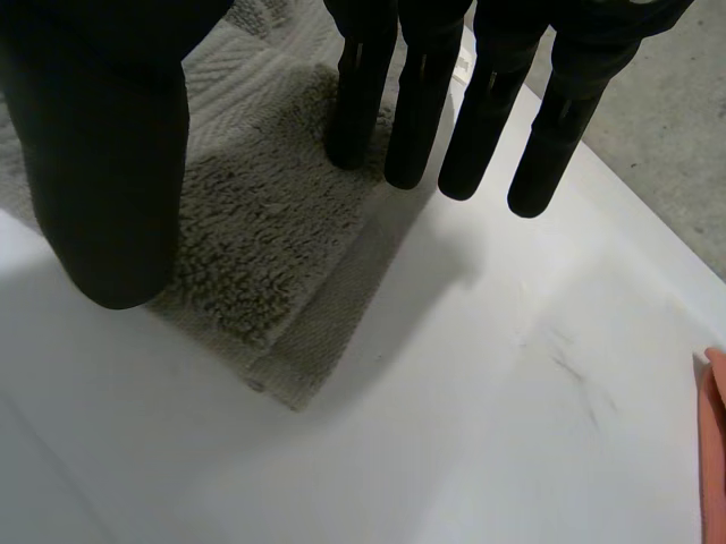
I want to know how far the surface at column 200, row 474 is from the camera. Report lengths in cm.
The depth is 9.3 cm.
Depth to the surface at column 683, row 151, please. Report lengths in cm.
It's roughly 45.7 cm from the lens.
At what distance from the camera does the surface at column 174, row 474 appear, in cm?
The camera is 9.1 cm from the surface at column 174, row 474.
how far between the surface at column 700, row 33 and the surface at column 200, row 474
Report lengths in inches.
I'd say 21.6 in.
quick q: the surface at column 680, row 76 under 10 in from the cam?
No
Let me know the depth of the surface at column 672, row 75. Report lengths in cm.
That's 43.9 cm.
